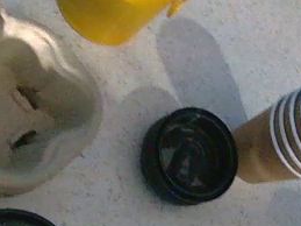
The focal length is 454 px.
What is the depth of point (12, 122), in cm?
32.3
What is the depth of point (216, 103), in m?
0.52
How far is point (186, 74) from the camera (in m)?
0.50
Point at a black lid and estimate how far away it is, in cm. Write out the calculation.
Pixel: (188, 156)
Endpoints: (188, 107), (188, 205)
Apparent size = 205 - 107 = 98 px
Physical size ~ 9.0 cm
Depth = focal length * physical size / apparent size = 454 * 9.0 / 98 = 41.7 cm
